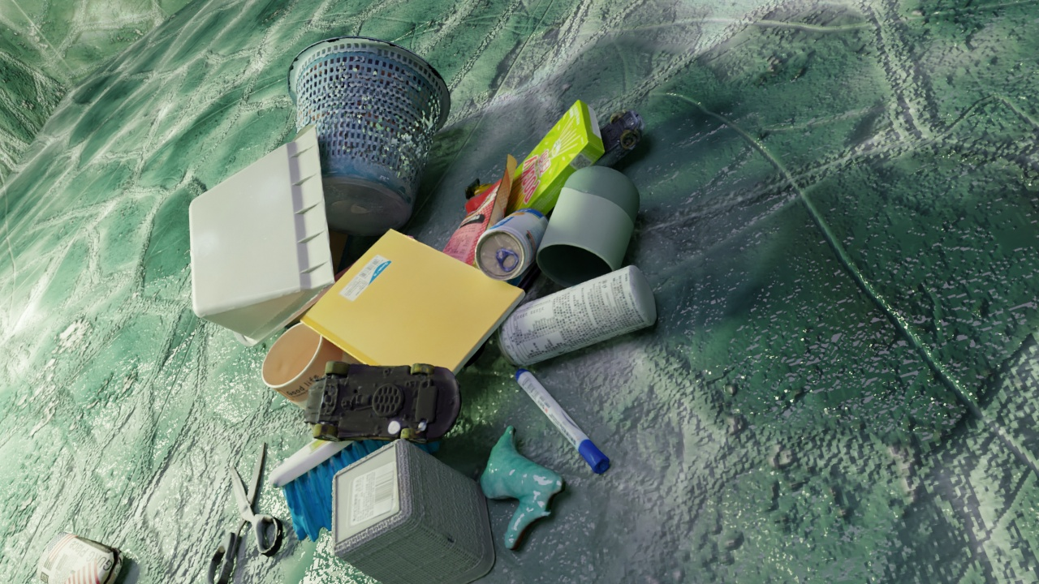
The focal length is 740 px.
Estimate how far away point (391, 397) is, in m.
0.634
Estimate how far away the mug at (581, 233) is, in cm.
75.7
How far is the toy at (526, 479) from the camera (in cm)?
64.1
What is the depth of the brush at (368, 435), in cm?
72.3
